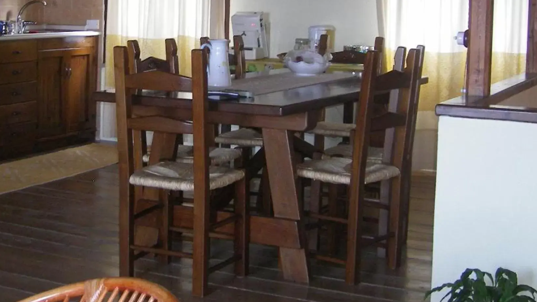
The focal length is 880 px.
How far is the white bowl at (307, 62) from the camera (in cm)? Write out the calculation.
Edges: (285, 63), (330, 63)
True span ≈ 25.1 cm
Span in the image = 330 - 285 = 45 px
Depth = focal length · true span / span in the image = 880 · 25.1 / 45 = 490.8 cm
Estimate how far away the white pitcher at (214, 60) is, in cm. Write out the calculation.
Edges: (214, 39), (217, 87)
True span ≈ 22.8 cm
Span in the image = √((217 - 214)² + (87 - 39)²) = 48 px
Depth = focal length · true span / span in the image = 880 · 22.8 / 48 = 418.0 cm
